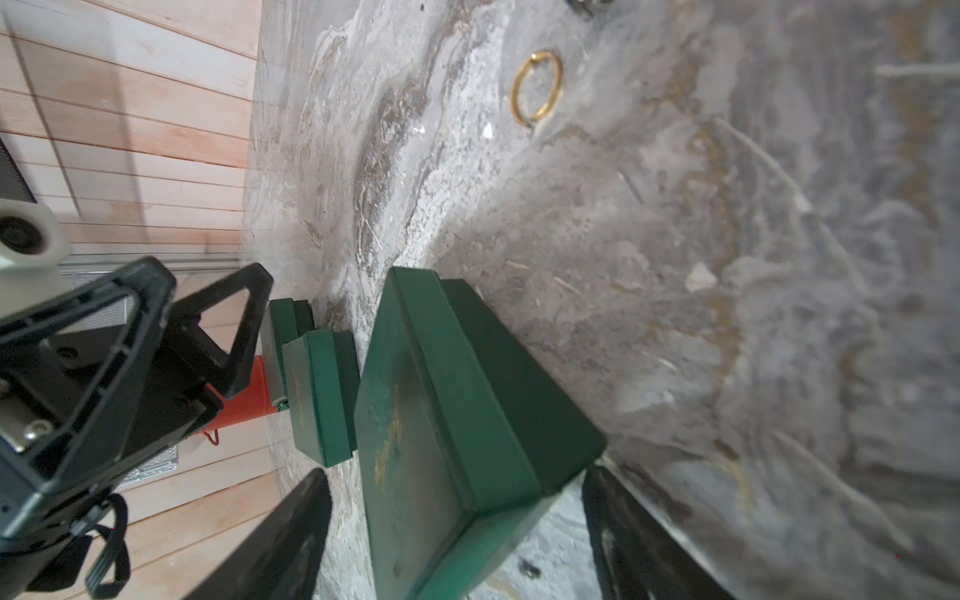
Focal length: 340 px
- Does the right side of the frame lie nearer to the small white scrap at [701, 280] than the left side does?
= yes
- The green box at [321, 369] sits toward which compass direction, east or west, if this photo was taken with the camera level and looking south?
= east
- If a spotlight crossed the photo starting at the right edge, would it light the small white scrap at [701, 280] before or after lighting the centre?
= before
